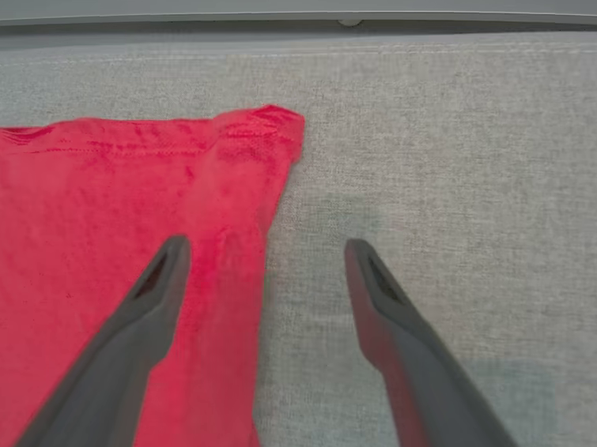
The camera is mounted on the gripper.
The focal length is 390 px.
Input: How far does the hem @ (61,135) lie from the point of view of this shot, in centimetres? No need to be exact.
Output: Roughly 20cm.
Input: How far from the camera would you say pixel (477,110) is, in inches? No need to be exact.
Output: Roughly 7in.
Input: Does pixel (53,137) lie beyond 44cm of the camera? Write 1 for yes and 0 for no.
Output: 0
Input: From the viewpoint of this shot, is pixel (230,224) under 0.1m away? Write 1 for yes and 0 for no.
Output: 0
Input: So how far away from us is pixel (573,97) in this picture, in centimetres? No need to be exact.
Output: Roughly 18cm.
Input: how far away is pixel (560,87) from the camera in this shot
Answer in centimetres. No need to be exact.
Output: Roughly 18cm.
